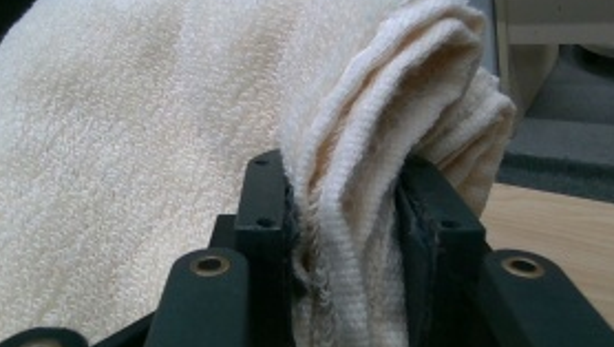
1. Range to the point at (x=553, y=27)? Measure in centimeters. Roughly is fine. Spell it out.
one hundred twenty-seven centimetres
2. What's farther from the viewpoint: the point at (x=562, y=186) or the point at (x=38, y=202)?
the point at (x=562, y=186)
3. the point at (x=606, y=5) or the point at (x=553, y=129) nearer to camera
the point at (x=606, y=5)
